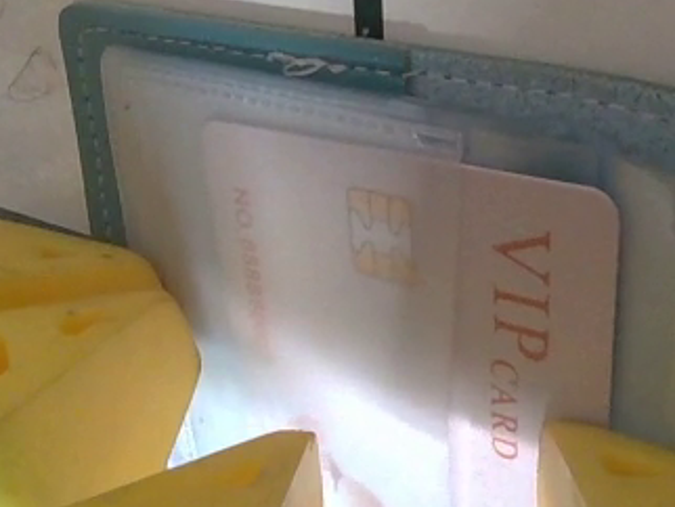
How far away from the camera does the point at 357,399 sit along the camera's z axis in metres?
0.11

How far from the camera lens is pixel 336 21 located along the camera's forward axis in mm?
97

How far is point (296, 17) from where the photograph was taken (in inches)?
3.93

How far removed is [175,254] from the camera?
0.413 feet

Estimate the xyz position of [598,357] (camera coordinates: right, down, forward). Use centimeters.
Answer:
(2.9, 1.2, 9.2)

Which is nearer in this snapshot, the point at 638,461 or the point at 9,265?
the point at 638,461

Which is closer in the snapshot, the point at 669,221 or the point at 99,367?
the point at 669,221

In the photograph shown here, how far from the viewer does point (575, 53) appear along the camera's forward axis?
0.08 metres

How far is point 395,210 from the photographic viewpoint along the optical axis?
0.323 feet

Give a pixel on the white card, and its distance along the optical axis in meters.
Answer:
(432, 265), 0.098 meters

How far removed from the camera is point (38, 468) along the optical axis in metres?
0.10

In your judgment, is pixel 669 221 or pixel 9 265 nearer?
pixel 669 221

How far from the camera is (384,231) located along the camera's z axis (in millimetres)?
100

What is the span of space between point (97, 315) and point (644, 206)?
0.07m

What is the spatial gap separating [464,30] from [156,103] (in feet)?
0.16

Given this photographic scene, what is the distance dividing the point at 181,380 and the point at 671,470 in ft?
0.22

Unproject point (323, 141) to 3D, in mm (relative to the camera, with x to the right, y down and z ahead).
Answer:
(-2, -14, 100)

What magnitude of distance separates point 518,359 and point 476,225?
0.02m
